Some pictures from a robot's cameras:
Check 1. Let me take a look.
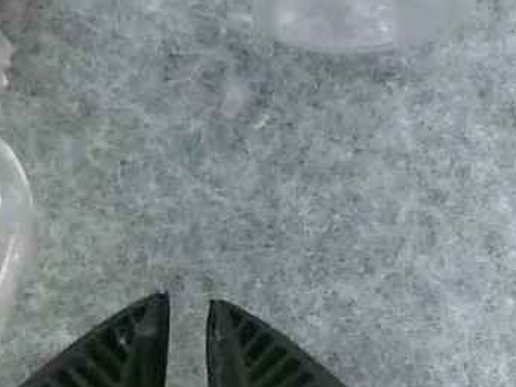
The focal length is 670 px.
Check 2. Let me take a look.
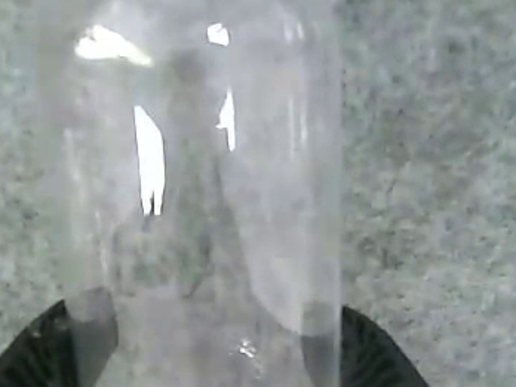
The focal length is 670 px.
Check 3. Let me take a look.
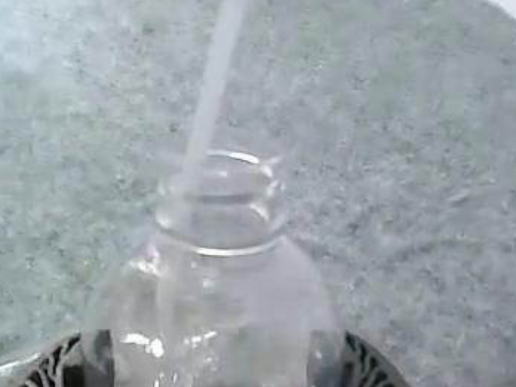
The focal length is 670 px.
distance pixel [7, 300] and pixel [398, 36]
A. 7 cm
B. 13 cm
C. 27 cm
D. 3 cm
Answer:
C
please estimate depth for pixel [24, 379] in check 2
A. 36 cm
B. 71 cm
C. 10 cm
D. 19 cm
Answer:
C
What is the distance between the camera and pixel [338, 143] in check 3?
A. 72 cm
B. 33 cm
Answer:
B
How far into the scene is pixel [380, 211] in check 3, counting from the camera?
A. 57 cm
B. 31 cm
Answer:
B
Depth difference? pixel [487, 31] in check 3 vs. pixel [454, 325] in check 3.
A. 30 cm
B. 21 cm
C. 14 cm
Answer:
C
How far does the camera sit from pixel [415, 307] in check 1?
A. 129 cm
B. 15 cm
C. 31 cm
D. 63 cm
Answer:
B
